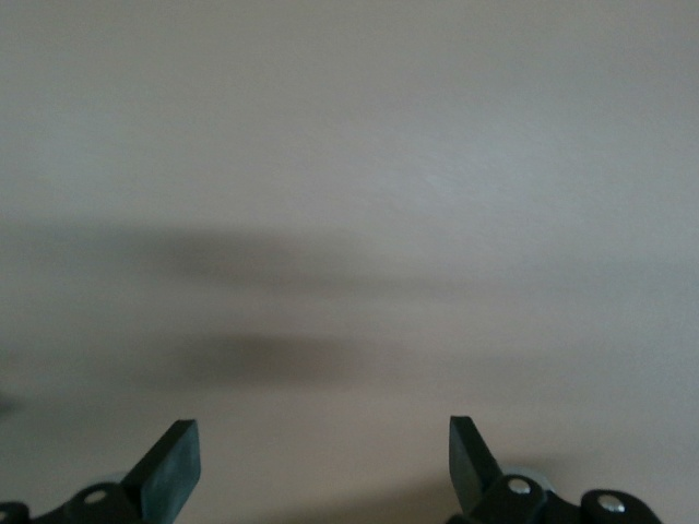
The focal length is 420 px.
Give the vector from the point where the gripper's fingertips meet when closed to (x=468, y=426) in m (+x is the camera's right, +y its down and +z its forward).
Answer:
(0.048, -0.010, -0.026)

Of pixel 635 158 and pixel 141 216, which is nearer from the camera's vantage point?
pixel 141 216

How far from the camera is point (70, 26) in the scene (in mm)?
258

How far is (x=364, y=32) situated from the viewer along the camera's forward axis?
27.3 cm

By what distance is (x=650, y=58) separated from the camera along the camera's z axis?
291mm

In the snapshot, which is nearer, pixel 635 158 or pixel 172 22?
pixel 172 22

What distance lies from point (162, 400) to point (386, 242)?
19.0cm

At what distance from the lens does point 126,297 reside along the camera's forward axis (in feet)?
0.924

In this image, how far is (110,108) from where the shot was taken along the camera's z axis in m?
0.266

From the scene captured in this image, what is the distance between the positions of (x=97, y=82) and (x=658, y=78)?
0.375 metres

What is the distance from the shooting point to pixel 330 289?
29.3 centimetres

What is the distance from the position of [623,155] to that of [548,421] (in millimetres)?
203

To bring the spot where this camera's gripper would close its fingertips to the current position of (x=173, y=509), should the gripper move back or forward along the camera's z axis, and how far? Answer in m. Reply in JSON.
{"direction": "back", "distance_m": 0.035}

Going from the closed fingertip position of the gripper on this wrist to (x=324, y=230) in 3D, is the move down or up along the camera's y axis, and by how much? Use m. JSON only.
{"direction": "up", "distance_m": 0.087}

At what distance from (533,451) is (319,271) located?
21.5cm

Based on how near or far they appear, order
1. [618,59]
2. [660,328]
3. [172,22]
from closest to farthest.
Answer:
1. [172,22]
2. [618,59]
3. [660,328]

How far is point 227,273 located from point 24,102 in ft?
0.532

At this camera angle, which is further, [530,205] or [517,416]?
[517,416]

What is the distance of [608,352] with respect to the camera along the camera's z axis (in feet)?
1.043

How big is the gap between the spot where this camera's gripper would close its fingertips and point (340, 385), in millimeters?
140

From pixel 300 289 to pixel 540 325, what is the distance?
17.7cm

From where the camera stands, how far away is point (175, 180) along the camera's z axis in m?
0.275

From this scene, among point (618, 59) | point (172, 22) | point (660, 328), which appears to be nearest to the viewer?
point (172, 22)

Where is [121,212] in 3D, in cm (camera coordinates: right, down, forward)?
(-15.1, -3.6, 27.4)

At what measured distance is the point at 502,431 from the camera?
1.044 feet

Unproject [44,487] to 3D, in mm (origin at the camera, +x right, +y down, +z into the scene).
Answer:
(-215, 154, 293)

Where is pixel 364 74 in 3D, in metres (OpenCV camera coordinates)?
(0.007, -0.126, 0.276)
